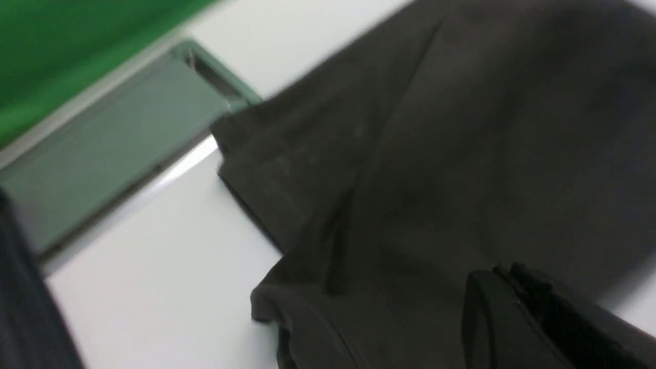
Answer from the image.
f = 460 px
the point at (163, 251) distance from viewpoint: 30.8 cm
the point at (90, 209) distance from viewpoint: 33.1 cm
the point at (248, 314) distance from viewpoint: 28.0 cm
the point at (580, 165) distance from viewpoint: 26.0 cm
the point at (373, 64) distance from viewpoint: 36.3 cm
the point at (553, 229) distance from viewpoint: 25.0 cm
